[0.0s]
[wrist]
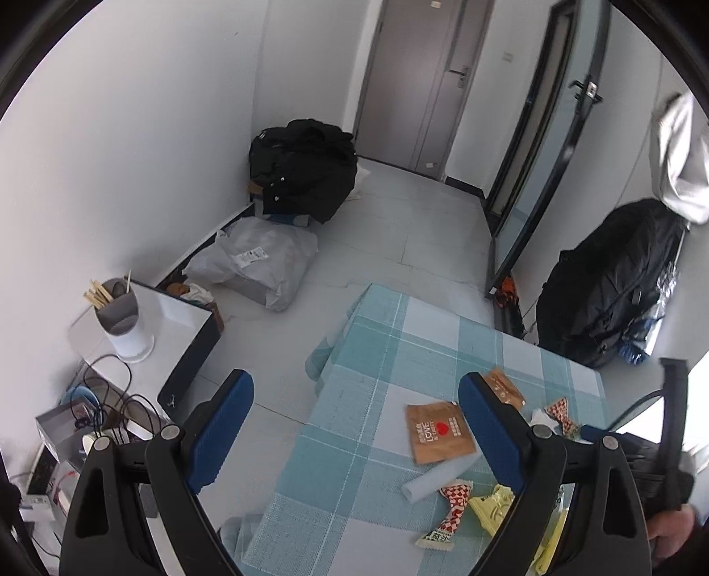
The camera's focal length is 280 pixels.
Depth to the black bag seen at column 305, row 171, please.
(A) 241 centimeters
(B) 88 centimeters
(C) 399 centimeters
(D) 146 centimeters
B
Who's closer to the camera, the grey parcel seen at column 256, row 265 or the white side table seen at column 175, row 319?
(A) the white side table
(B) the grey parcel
A
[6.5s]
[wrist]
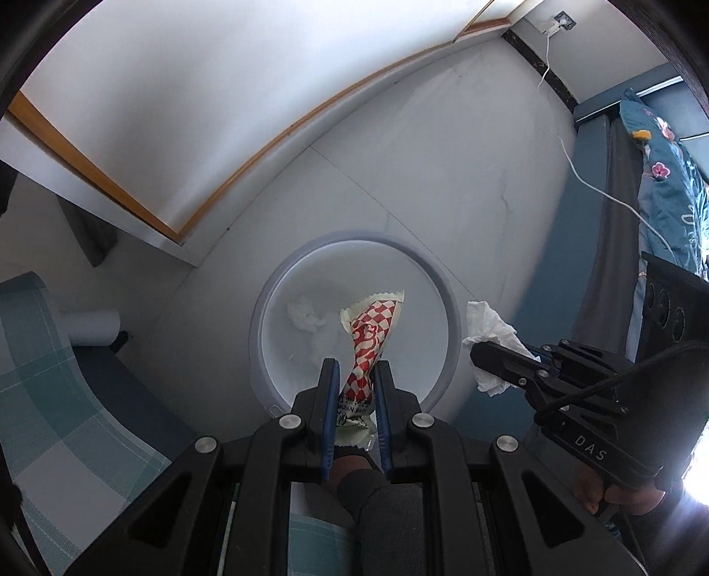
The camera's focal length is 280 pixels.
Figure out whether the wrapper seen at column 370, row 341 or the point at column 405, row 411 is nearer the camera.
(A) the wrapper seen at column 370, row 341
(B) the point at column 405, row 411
B
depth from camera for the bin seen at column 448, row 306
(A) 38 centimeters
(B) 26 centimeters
B
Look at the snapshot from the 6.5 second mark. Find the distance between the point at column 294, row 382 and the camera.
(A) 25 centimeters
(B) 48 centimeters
A
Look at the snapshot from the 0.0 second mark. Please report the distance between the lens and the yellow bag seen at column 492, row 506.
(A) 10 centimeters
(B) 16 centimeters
B
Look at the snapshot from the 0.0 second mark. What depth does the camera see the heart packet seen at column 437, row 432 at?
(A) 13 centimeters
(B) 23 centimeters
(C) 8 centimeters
B
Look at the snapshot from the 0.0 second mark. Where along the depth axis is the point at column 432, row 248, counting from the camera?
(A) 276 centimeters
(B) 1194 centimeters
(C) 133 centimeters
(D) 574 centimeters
C
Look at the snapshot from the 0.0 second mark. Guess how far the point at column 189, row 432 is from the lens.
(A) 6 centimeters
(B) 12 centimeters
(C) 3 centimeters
A
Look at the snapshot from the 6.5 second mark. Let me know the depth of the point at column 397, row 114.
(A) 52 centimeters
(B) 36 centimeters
A
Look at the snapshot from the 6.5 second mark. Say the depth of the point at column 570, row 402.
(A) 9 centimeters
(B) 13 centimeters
A
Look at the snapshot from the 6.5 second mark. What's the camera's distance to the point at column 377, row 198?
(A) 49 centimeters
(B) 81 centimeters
A
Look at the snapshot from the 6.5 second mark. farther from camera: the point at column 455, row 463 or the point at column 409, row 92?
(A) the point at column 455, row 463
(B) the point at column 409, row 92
B
